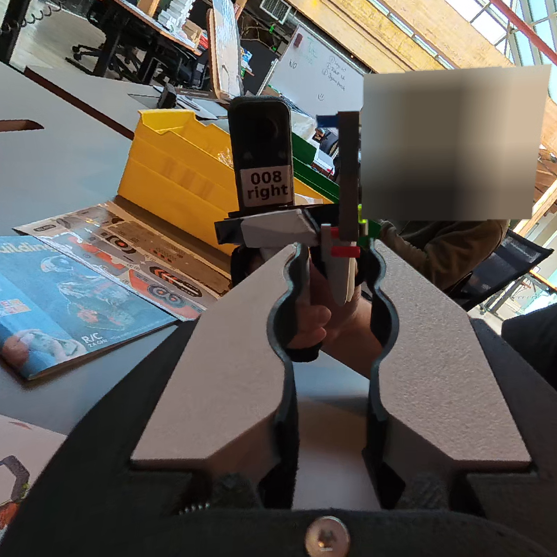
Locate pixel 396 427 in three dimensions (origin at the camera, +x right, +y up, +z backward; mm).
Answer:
(22, -27, -66)

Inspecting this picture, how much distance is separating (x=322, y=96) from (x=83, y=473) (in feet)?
13.041

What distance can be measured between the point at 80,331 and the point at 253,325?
0.225 m

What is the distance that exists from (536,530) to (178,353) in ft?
0.244

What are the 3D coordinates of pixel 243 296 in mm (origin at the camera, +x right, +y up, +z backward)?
(-8, -5, -106)

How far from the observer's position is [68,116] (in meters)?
0.625

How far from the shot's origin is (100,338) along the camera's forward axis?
0.932 feet

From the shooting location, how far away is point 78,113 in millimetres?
659

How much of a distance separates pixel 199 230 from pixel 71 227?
0.149m

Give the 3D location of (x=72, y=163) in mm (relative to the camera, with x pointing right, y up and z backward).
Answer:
(-236, 137, -497)

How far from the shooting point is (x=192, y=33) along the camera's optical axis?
5.173 m

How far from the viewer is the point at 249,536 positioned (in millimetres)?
52

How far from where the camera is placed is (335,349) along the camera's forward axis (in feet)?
1.199

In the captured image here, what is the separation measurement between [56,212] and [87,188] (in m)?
0.084

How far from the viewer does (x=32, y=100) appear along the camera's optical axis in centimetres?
59.7

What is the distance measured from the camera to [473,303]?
1.160 metres

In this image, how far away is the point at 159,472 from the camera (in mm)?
67
